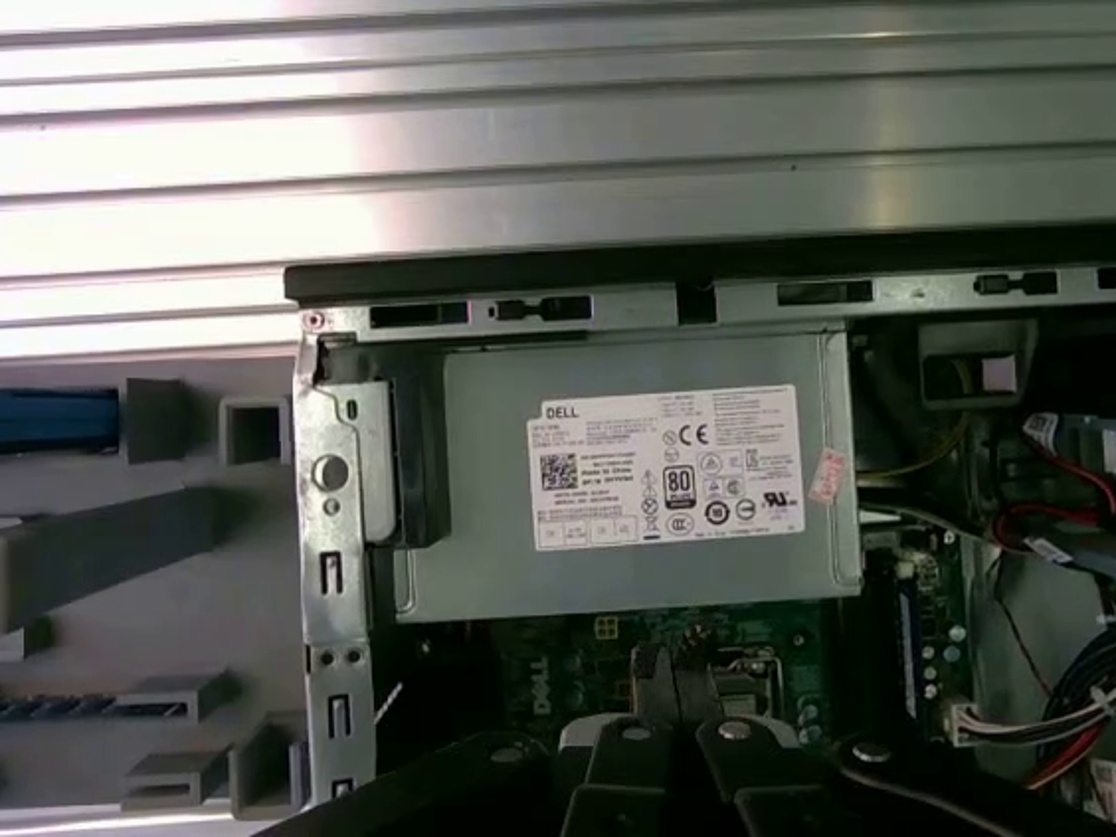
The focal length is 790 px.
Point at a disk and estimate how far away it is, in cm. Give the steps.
Position in the image: (52, 418)
Edge pixels: (57, 388), (57, 452)
Apparent size = 452 - 388 = 64 px
Actual size: about 2.5 cm
Distance = focal length * actual size / apparent size = 790 * 2.5 / 64 = 30.9 cm
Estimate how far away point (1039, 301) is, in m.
0.218
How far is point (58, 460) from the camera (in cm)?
36.6
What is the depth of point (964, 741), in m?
0.337
